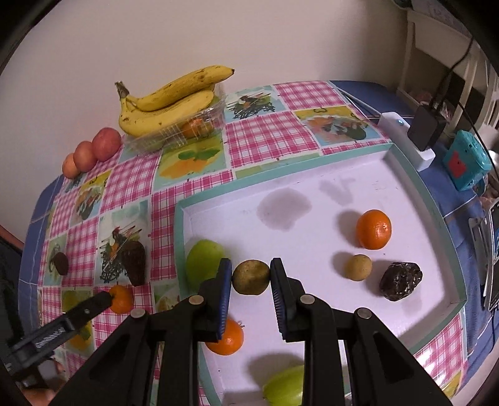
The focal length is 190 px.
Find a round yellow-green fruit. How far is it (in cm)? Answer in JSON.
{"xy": [251, 277], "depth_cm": 11.0}
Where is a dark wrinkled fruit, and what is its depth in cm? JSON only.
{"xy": [400, 281], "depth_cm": 12.1}
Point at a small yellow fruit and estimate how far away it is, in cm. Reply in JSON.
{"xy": [358, 266], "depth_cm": 14.5}
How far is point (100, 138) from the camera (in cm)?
30.6
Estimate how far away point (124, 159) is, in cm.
33.0
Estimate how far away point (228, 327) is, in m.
0.136
